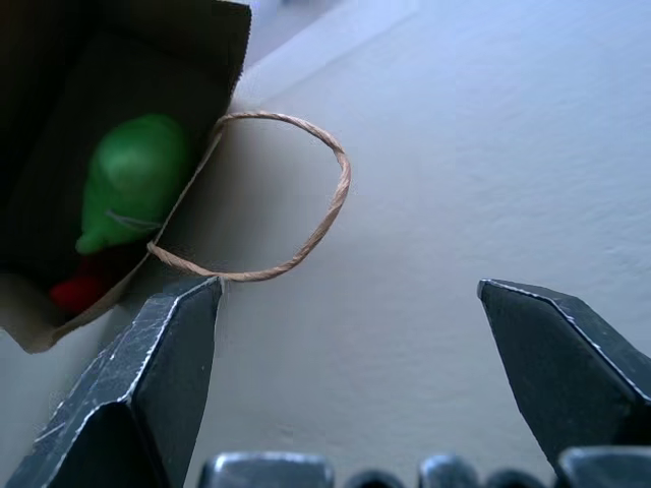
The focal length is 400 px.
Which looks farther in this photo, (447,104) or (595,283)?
(447,104)

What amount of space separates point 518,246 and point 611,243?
0.028 metres

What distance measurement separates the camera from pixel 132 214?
0.231m

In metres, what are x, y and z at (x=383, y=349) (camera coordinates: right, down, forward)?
(0.025, 0.042, 0.158)

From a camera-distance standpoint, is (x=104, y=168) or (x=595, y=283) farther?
(x=104, y=168)

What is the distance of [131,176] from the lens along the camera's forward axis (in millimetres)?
224

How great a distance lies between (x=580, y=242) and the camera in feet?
0.439

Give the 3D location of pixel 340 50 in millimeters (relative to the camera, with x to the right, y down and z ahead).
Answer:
(13, -128, 263)

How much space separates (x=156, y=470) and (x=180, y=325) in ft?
0.075

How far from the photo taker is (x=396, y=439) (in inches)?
5.48

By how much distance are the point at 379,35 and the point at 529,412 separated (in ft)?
0.757

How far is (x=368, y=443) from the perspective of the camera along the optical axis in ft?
0.475

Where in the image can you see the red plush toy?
(76, 289)

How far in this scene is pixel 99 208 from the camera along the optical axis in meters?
0.233

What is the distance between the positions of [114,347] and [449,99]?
182 mm

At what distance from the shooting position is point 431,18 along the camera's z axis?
0.224 metres

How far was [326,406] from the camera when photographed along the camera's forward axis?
0.530 ft

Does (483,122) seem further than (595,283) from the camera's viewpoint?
Yes
